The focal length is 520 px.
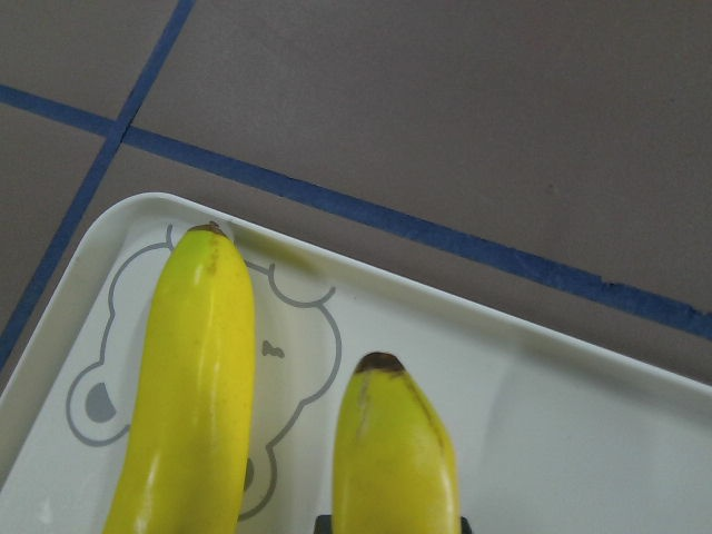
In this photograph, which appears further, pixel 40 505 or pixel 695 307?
pixel 40 505

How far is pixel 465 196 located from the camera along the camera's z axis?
0.689 feet

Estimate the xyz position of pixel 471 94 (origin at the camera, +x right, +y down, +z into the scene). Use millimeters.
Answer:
(49, -75, 222)

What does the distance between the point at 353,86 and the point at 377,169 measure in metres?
0.044

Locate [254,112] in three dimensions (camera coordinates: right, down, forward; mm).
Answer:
(-48, -74, 245)

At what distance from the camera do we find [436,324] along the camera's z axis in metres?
0.197

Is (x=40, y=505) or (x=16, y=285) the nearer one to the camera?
(x=40, y=505)

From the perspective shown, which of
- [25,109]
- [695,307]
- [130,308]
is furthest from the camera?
[25,109]

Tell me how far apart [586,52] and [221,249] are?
0.556 ft

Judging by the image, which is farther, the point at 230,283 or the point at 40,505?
the point at 40,505

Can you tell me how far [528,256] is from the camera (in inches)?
7.80

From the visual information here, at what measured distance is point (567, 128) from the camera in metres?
0.208

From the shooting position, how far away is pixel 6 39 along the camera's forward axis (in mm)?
298

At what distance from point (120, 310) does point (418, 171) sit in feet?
0.474

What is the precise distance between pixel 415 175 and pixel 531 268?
61 millimetres

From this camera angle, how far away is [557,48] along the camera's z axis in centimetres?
21.8

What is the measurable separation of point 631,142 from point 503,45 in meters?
0.069

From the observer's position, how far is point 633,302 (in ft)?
0.609

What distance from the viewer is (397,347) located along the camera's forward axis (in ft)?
0.650

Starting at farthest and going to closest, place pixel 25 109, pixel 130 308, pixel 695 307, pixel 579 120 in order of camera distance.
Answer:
pixel 25 109 > pixel 130 308 > pixel 579 120 > pixel 695 307

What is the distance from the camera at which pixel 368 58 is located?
238 millimetres

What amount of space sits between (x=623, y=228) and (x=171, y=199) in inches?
7.32

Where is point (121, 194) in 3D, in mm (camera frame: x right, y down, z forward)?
(-113, -37, 249)
